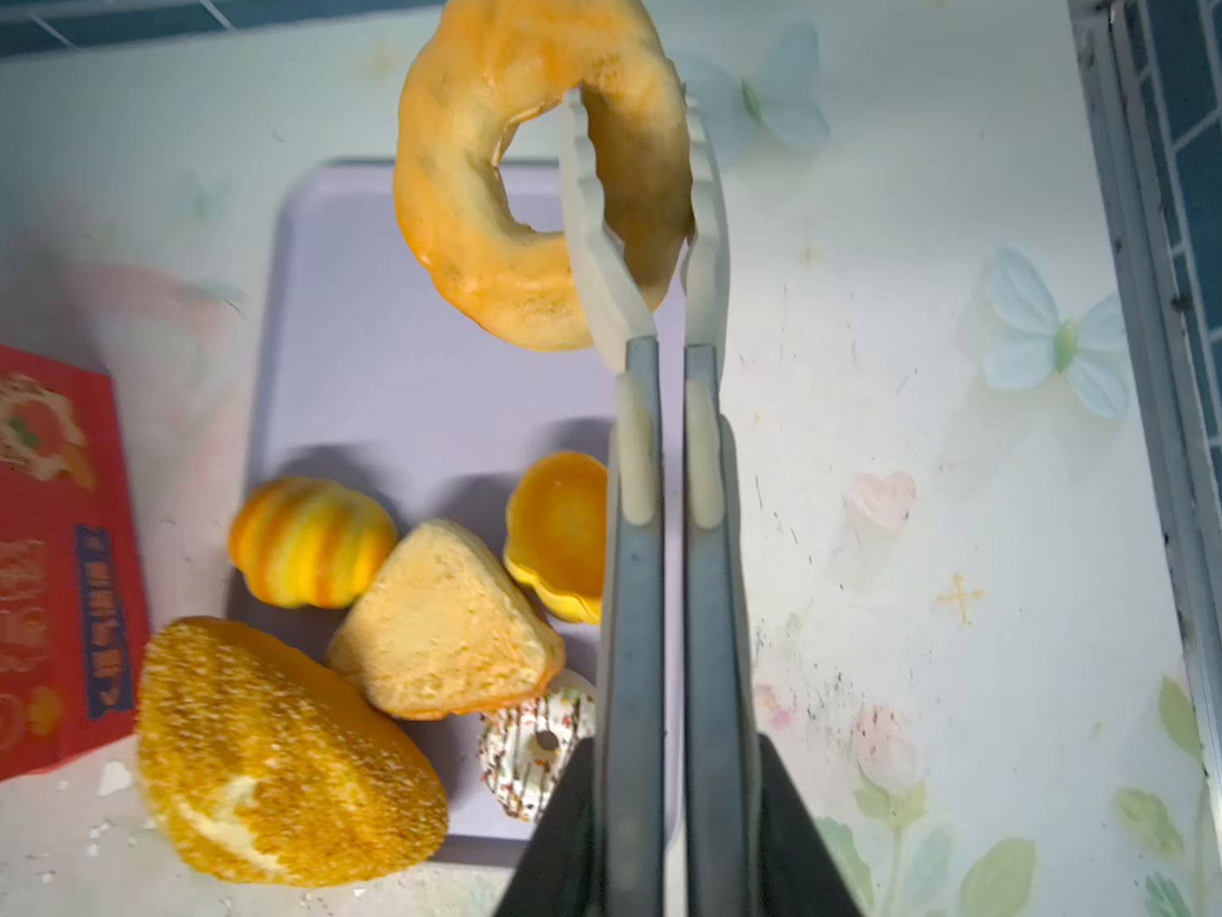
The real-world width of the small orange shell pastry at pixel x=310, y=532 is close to 8cm.
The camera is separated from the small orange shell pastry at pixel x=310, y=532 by 30cm.
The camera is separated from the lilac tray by 35cm.
